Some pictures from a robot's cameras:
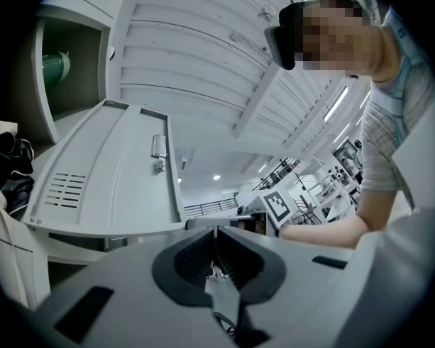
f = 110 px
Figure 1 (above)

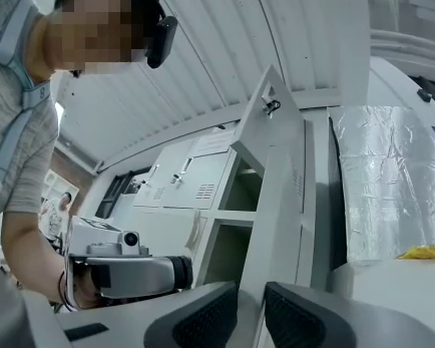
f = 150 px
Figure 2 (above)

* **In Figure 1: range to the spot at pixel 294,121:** 2.2 m.
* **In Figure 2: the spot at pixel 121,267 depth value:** 0.1 m.
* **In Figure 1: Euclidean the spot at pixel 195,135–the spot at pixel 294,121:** 2.5 m.
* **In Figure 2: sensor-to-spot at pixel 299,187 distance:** 0.4 m.
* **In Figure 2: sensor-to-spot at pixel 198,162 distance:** 0.7 m.
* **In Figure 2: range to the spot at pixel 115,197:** 3.1 m.
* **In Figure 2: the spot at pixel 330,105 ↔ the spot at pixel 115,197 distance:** 3.9 m.
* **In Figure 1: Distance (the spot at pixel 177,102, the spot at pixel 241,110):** 1.0 m.
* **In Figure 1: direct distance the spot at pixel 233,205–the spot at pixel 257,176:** 2.7 m.
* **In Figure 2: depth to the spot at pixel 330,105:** 1.1 m.
